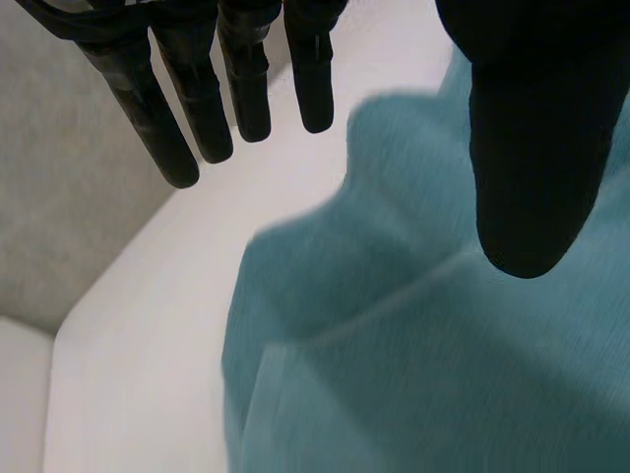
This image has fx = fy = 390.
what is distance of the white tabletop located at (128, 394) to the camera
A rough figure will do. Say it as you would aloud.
thirty-eight centimetres
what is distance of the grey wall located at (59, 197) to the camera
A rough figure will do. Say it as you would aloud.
fifty-five centimetres
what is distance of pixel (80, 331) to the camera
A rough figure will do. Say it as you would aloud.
fifty-four centimetres
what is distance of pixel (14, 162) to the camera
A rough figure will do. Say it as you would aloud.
fifty-one centimetres
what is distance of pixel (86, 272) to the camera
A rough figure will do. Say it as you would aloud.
sixty centimetres
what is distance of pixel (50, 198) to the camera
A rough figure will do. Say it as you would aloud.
fifty-four centimetres
